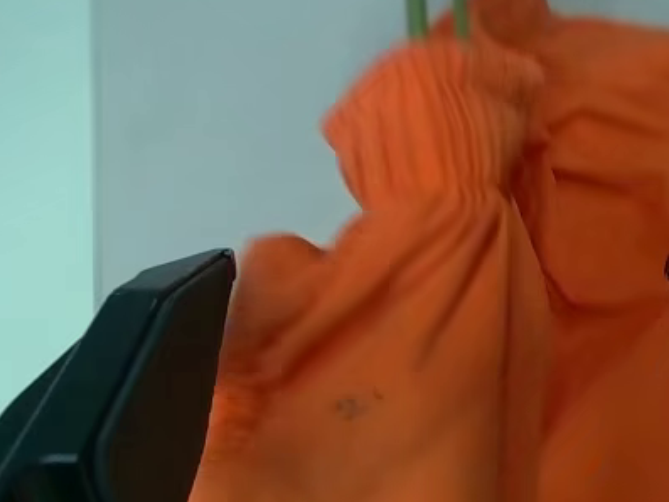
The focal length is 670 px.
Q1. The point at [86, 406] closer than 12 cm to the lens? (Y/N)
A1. Y

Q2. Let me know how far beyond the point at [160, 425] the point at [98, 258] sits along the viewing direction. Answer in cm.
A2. 32.5 cm

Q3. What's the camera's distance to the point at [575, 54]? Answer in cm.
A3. 25.9 cm

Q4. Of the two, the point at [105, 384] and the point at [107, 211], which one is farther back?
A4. The point at [107, 211]

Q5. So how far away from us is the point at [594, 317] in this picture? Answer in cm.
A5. 22.9 cm

